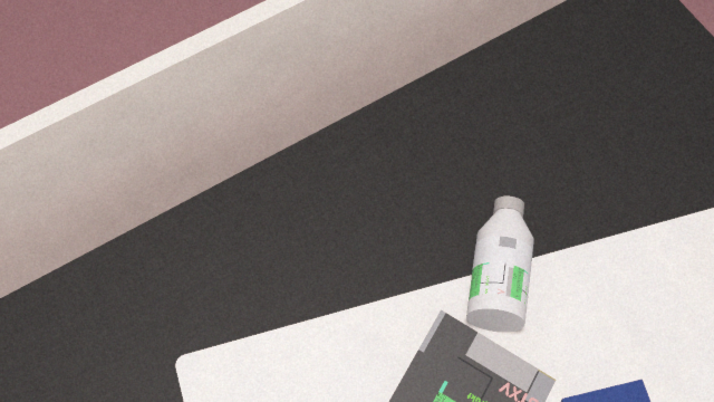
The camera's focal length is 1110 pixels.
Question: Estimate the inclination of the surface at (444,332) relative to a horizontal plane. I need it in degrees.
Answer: 10

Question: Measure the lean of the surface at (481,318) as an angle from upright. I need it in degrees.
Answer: 0

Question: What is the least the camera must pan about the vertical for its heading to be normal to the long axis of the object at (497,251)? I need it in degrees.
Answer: 80

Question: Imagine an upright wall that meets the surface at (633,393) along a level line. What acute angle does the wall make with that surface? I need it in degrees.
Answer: 90

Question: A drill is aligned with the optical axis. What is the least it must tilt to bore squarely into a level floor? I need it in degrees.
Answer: 28

